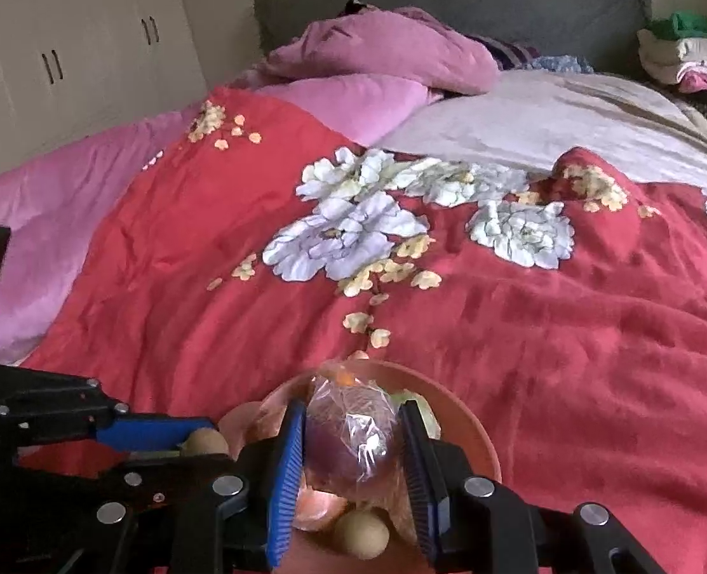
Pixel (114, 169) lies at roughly 43.6 cm from the camera.
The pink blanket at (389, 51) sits 77.5 cm from the camera.
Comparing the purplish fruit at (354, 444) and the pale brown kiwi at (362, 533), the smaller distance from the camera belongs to the purplish fruit.
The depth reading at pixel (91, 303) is 39.2 cm.
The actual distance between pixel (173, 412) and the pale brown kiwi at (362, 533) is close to 17.0 cm.
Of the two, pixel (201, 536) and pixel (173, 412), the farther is pixel (173, 412).
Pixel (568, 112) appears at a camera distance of 72.4 cm.
